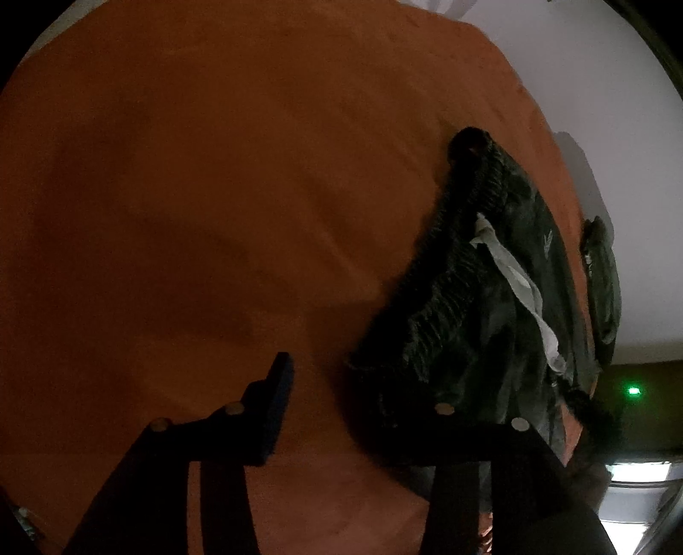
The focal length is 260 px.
What's the distance to the orange bedsheet at [192, 192] from the camera position in millimetres? No need to be exact. Write numbers in words.
one hundred sixty-three millimetres
the depth at the dark shorts at [483, 308] in millimetres? No need to be exact. Write numbers in words.
two hundred thirty-one millimetres
Looking at this photo, what's the depth of the surface at [178, 255] in millimetres? No need to be exact. Write numbers in words.
one hundred fifty-six millimetres
How far into the scene is the surface at [138, 293], counting from the camera in millimetres? No need to be exact. Write numbers in words.
one hundred forty millimetres
Find the real distance, not the image one, between the orange bedsheet at [192, 192] and the dark shorts at [483, 308]. (Unit: millimetres) No need to be exact. Write numbers in words.
two hundred seventy-two millimetres
Is the surface at [406, 270] less than 170 millimetres away from where the picture was taken?
no
how far apart the surface at [178, 255] and the surface at [343, 316]
(Unit: millimetres) No need to be exact. Write numbers in words.
one hundred thirty-three millimetres
Please verify whether the lens is less than 99 millimetres from the surface at [342, 216].
no
